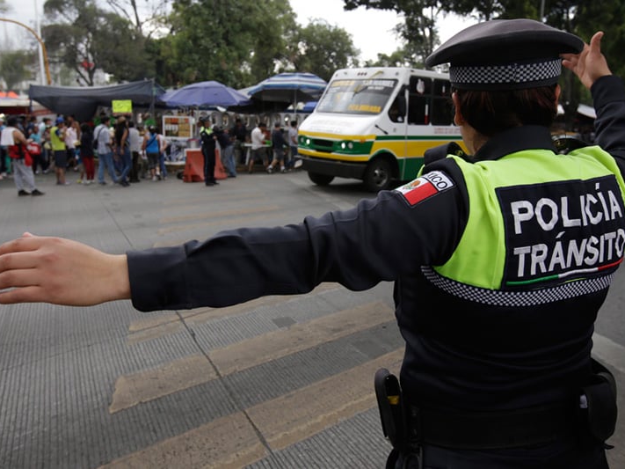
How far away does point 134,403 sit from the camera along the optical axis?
10.4 ft

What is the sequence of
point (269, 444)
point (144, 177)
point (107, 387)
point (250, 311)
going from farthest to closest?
point (144, 177) → point (250, 311) → point (107, 387) → point (269, 444)

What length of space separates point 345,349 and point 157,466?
1.69 m

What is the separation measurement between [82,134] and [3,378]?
1097 centimetres

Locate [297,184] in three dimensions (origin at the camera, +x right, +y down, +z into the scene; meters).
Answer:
(-0.40, -1.33, 13.68)

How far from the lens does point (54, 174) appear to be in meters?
16.2

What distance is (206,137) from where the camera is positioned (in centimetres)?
1324

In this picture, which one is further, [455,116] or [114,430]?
[114,430]

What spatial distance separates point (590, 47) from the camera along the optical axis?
188cm

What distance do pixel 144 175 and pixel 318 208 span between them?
781 centimetres

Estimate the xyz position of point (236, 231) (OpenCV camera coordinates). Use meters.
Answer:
(-0.16, -0.01, 1.06)

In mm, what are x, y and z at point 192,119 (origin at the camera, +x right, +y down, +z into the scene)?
(-4051, -3875, 17341)

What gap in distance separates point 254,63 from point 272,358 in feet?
133

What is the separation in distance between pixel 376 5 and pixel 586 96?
32.0 metres

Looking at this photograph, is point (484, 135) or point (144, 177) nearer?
point (484, 135)

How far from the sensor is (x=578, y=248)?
1.19 m

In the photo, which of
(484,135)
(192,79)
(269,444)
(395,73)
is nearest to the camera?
(484,135)

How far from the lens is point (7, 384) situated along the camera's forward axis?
3.42 metres

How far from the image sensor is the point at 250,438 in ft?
9.34

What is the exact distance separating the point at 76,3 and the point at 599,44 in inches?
1826

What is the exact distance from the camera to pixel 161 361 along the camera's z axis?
374cm

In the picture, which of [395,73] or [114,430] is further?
[395,73]

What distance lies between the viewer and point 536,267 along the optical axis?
114 cm
